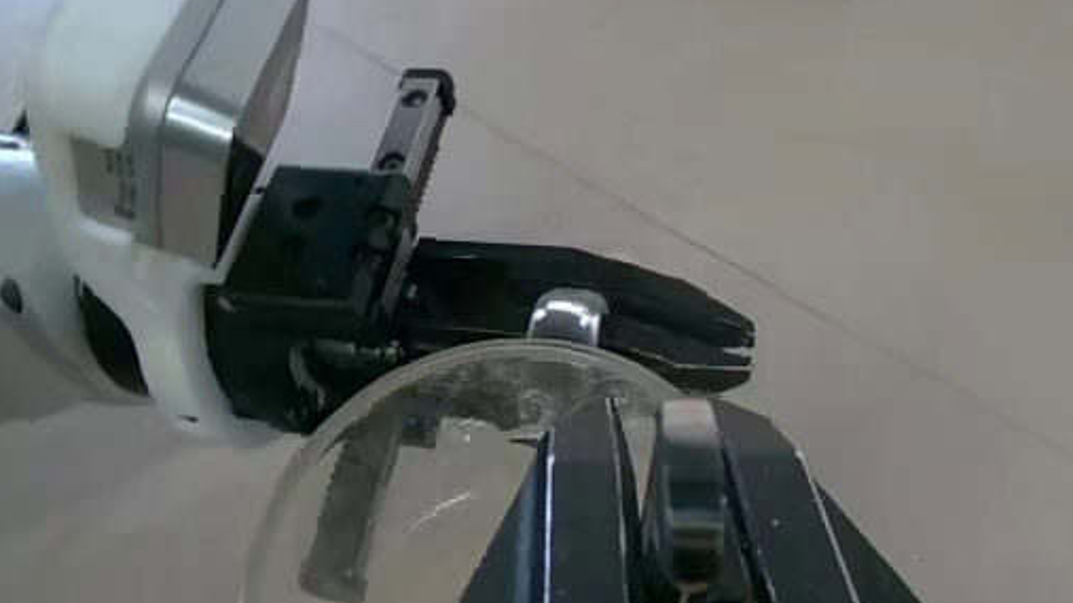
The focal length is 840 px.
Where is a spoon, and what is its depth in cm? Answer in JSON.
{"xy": [568, 316], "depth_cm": 17.0}
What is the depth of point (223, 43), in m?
0.126
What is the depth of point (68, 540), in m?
0.261
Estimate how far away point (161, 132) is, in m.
0.121
